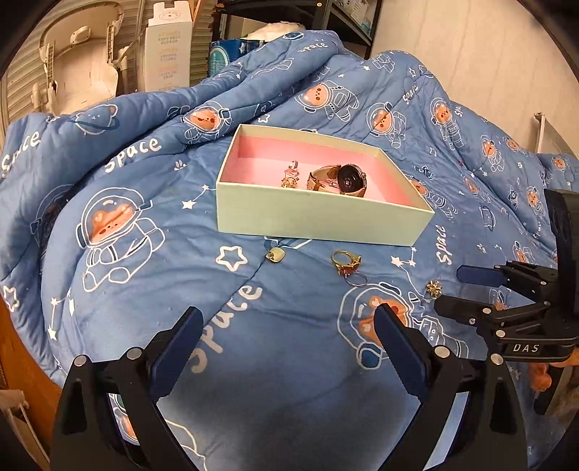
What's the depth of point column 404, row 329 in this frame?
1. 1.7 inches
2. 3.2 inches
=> 2.
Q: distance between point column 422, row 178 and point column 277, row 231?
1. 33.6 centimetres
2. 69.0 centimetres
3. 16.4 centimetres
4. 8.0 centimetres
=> 1.
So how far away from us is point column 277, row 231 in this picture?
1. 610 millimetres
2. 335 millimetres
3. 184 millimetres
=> 3.
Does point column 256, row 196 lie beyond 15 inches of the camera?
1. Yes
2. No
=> 2.
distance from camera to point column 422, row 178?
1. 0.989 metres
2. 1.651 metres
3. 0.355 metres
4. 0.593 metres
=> 3.
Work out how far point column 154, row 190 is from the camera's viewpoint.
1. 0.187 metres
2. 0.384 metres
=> 1.
